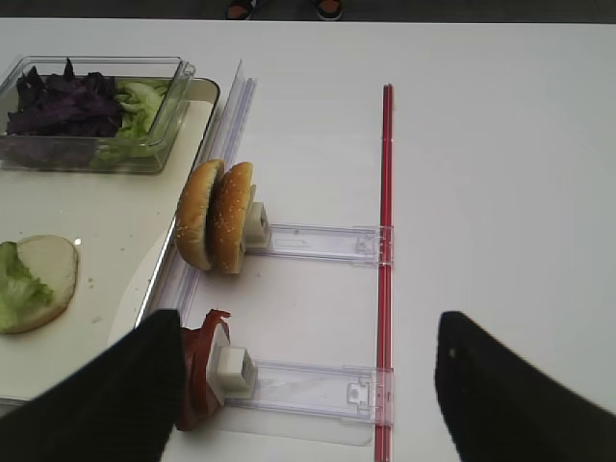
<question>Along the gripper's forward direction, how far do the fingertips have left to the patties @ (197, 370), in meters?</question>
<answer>0.138 meters</answer>
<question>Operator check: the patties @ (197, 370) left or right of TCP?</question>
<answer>left</answer>
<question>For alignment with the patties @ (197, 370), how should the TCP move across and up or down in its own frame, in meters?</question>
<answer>0.069 meters to the left; 0.121 meters down</answer>
